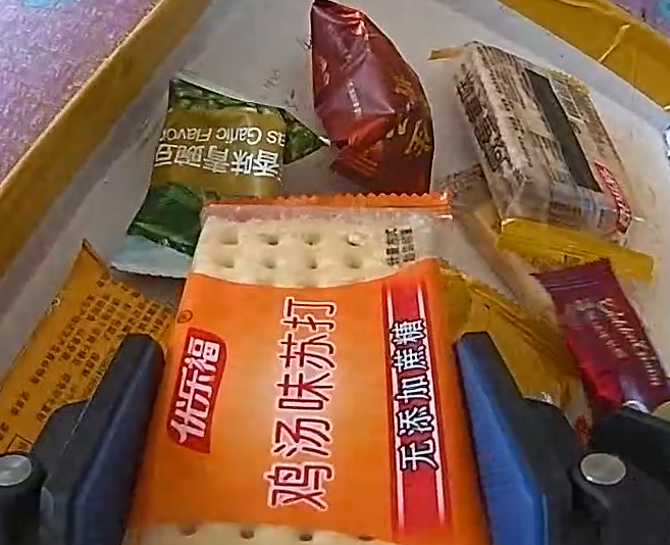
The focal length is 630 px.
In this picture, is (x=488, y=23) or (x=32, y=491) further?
(x=488, y=23)

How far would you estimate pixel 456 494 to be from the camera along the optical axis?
0.328ft

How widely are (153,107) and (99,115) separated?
0.03 meters

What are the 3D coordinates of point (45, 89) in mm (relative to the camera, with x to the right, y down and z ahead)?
(-93, -57, 181)

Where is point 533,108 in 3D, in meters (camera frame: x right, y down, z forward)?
(0.074, -0.058, 0.218)

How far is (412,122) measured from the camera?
19.2 cm

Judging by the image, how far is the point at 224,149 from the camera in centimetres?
16.8

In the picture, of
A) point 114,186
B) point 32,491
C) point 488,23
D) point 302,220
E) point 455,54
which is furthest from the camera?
point 488,23

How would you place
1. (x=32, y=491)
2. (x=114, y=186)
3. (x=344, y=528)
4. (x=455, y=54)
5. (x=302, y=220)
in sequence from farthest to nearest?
1. (x=455, y=54)
2. (x=114, y=186)
3. (x=302, y=220)
4. (x=344, y=528)
5. (x=32, y=491)

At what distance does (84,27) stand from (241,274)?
4.96 inches

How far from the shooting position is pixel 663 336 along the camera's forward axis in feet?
0.74

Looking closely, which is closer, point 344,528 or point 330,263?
point 344,528

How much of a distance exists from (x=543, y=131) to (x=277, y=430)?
15.4cm

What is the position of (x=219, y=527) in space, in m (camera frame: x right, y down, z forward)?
(-0.018, 0.043, 0.098)

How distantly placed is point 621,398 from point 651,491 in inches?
2.98

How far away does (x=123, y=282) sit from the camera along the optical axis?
156 millimetres

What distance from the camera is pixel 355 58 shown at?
0.19 metres

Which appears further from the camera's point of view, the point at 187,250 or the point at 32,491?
the point at 187,250

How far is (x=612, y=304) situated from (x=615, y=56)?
167 millimetres

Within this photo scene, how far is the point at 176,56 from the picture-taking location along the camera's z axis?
0.635 ft

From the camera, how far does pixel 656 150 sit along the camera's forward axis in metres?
0.28

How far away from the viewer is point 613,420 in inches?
5.47

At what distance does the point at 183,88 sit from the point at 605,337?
0.14 m
